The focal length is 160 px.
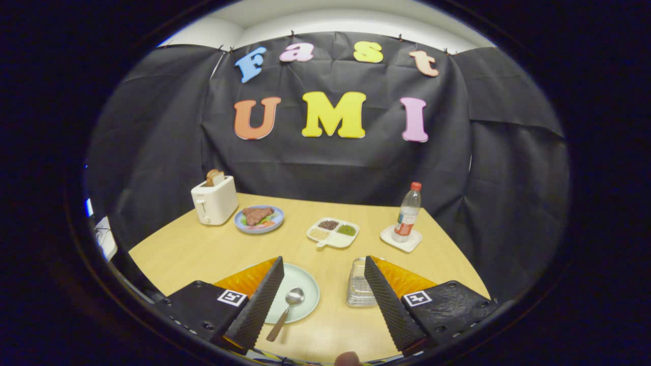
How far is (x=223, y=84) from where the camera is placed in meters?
0.676

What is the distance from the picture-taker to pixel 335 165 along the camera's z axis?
2.774 ft

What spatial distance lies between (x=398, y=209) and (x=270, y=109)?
0.909 metres

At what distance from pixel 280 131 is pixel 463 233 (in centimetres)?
127.2

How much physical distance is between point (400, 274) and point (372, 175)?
78.2 centimetres

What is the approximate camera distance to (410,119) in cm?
72.8

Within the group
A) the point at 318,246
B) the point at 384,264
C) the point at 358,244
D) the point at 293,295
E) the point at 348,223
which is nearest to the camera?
the point at 384,264

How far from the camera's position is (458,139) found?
69.2 centimetres

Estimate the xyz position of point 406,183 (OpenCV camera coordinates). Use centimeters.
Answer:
(42.7, -1.7, 84.6)

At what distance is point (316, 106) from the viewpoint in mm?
757

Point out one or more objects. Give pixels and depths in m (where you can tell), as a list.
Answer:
- pale wooden table (203, 248): 0.350 m
- spoon (288, 304): 0.231 m
- divided snack tray (333, 232): 0.523 m
- pale green plate (305, 284): 0.290 m
- wire cutlery holder (359, 290)
- white toaster (214, 200): 0.457 m

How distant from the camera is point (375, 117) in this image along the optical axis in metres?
0.754

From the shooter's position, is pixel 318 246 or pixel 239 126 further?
pixel 239 126

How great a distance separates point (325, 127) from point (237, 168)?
0.582 metres

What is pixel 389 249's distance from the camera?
44.4 cm

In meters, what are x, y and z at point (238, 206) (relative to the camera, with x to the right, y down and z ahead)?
(-0.433, 0.107, 0.683)

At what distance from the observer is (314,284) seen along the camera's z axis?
28.3 cm

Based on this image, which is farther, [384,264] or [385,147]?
[385,147]
